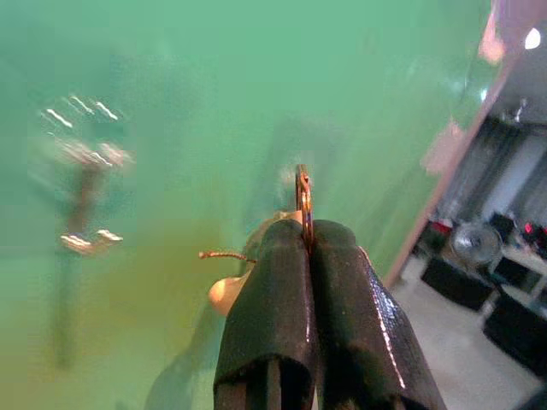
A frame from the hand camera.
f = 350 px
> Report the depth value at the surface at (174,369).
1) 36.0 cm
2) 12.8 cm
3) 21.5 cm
2
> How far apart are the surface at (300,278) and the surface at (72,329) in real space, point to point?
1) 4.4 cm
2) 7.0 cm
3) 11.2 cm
2
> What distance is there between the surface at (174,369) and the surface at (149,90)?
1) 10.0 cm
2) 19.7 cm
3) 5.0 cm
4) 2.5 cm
1
